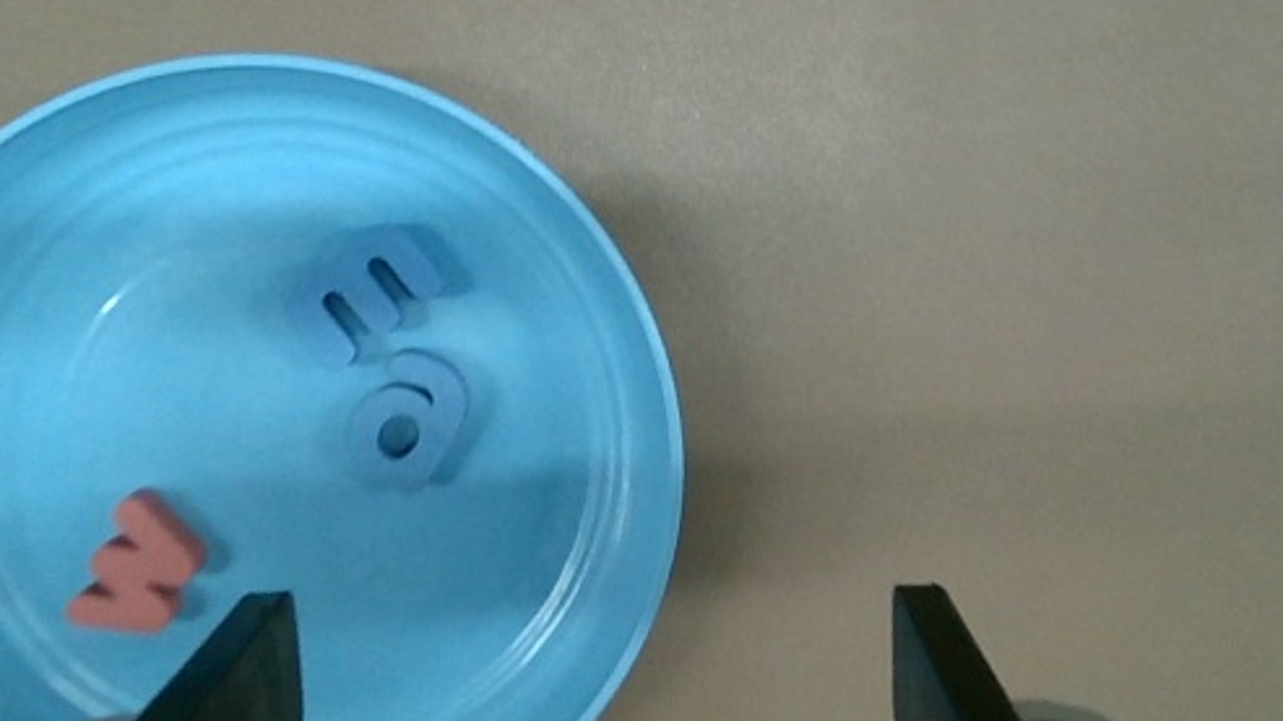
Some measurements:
Q1. What's the red zigzag letter's width? (in inches)
A1. 0.9 in

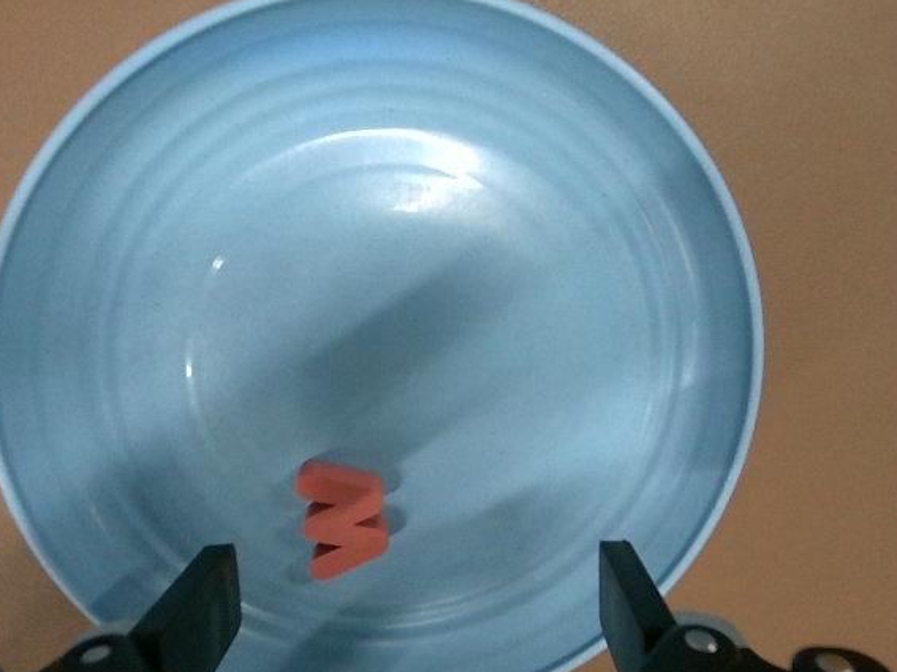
Q2. What's the red letter's width? (in inches)
A2. 0.9 in

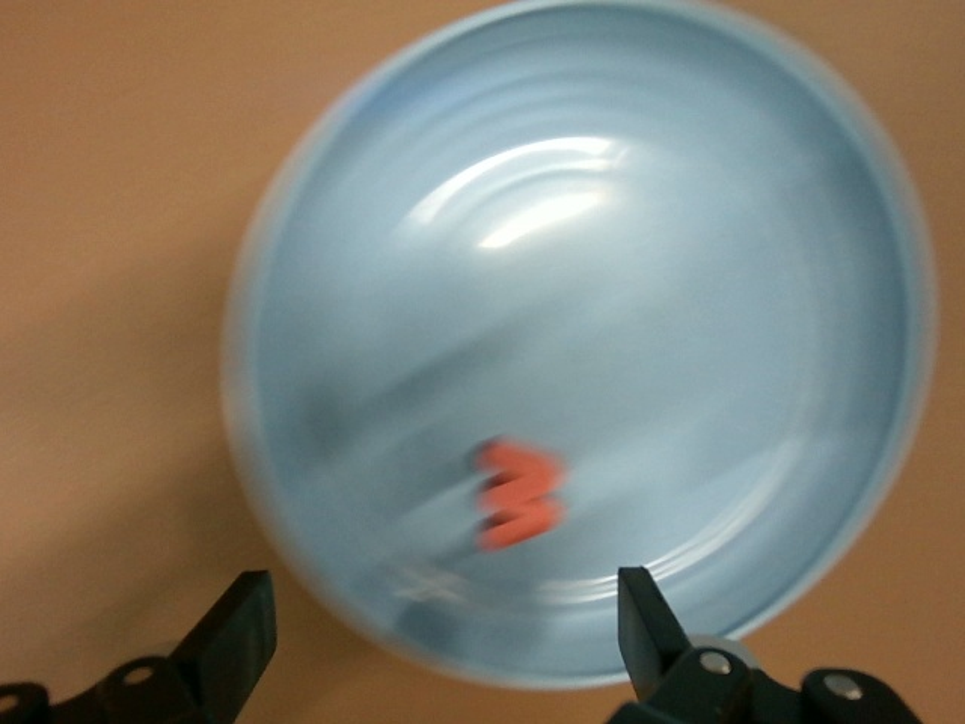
Q3. What's the blurred red letter's width? (in inches)
A3. 0.9 in

